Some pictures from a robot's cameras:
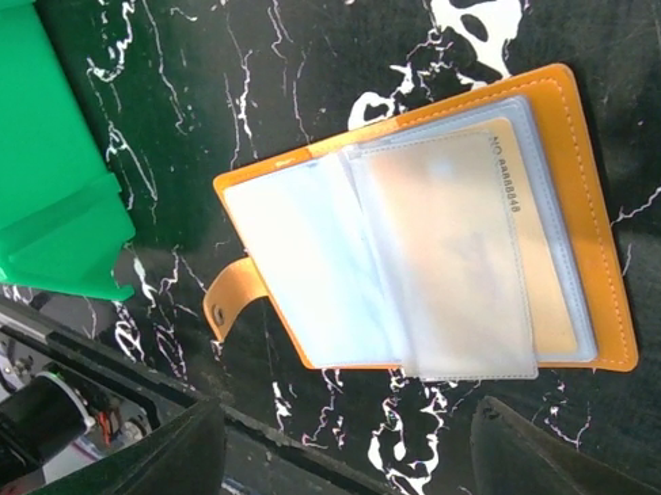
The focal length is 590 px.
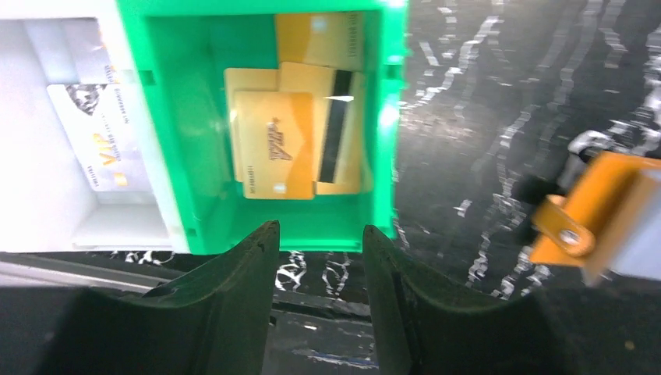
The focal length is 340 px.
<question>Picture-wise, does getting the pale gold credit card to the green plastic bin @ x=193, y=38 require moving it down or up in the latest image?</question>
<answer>up</answer>
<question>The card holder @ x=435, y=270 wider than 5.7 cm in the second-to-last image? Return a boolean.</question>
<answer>true</answer>
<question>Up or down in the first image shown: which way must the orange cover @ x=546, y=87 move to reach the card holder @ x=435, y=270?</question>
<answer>down</answer>
